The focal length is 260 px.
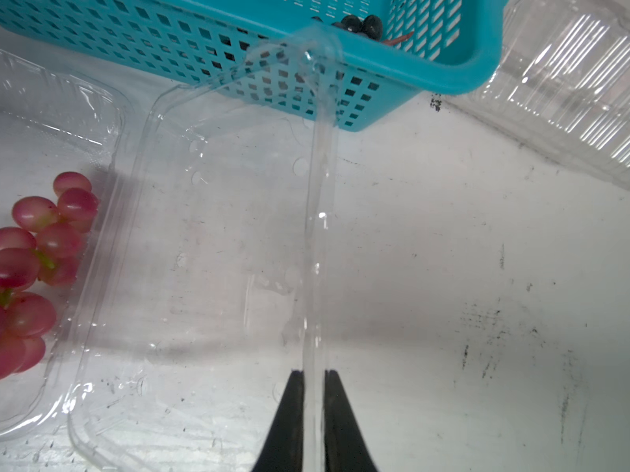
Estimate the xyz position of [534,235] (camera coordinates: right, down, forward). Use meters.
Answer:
(0.202, 0.000, 0.246)

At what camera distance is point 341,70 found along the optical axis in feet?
0.48

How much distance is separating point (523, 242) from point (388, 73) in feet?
0.69

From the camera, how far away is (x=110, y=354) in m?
0.17

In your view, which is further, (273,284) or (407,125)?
(407,125)

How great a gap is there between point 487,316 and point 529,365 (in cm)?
5.0

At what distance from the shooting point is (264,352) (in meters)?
0.19

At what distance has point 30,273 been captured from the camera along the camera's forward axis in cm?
14.1

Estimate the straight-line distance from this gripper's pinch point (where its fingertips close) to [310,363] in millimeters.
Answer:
100

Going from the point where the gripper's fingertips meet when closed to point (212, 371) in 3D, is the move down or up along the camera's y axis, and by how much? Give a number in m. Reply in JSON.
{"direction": "down", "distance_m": 0.036}

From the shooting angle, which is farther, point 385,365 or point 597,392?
point 597,392

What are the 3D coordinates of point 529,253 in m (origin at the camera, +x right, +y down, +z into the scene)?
(0.194, 0.015, 0.241)

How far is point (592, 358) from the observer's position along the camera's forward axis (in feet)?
0.76

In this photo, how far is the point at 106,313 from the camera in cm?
17.3

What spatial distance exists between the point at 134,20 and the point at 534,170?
1.116 feet

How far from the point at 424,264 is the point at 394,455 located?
0.13 meters

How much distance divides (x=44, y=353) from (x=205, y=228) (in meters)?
0.11

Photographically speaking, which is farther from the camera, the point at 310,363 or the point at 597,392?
the point at 597,392

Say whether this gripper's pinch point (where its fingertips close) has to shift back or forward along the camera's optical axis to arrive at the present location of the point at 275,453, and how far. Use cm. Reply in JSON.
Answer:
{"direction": "back", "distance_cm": 3.4}

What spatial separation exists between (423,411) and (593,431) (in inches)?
5.99

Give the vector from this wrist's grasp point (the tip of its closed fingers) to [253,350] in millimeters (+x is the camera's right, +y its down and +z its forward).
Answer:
(-43, 25, 90)

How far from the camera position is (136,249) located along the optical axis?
18.3 centimetres

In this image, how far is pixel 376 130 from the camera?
0.772ft

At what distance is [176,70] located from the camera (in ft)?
0.63

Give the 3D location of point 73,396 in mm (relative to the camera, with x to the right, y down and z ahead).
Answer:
(-149, 92, 163)
